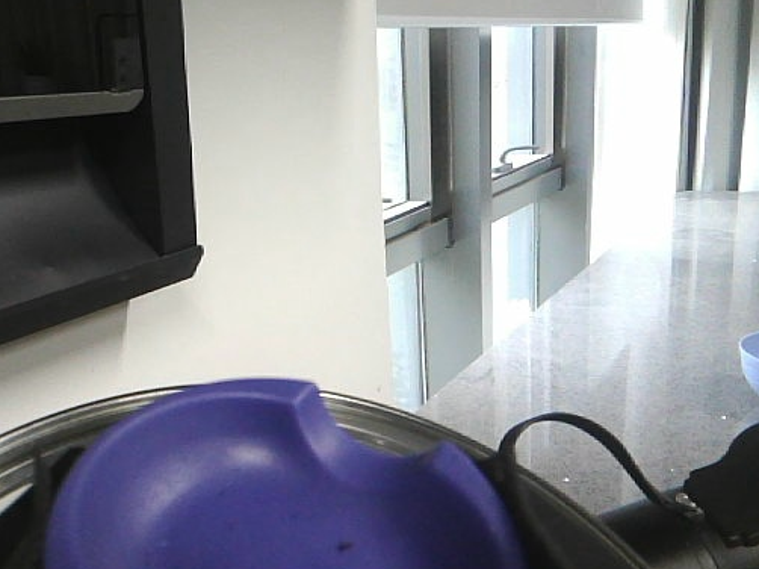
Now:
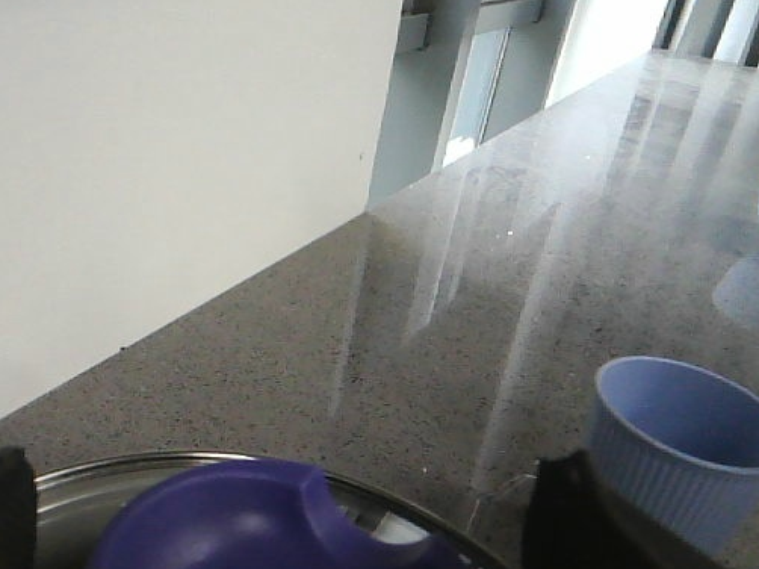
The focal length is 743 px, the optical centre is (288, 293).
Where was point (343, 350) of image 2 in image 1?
out of view
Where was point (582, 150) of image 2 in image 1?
[594, 327]
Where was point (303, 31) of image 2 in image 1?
[301, 325]
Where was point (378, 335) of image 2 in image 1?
hidden
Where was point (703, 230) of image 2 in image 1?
[702, 395]
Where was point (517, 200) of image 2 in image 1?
[529, 394]
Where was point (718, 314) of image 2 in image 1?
hidden
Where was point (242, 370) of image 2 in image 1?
out of view
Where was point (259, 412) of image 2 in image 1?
out of view
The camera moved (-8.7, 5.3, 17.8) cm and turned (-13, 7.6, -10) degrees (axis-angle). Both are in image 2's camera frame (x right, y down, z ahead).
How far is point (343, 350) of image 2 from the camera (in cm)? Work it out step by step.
In image 1: out of view, so can't triangulate
Depth by eye ≈ 54.0 cm
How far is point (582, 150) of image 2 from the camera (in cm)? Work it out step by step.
In image 1: (594, 327)
Lens distortion: small
With the camera's turn undone = (594, 327) rotated by (13, -7.6, 10) degrees = (490, 203)
Parallax in x = 490 - 582 = -92 px
Pixels from centre = 490 - 288 = 202 px
Depth = (focal length * move right - pixels from centre * move ahead) / parallax = (743 * (-8.7) - 202 * 17.8) / (-92) = (-6464.1 - 3595.6) / (-92) = -10059.7 / (-92) = 109.3 cm
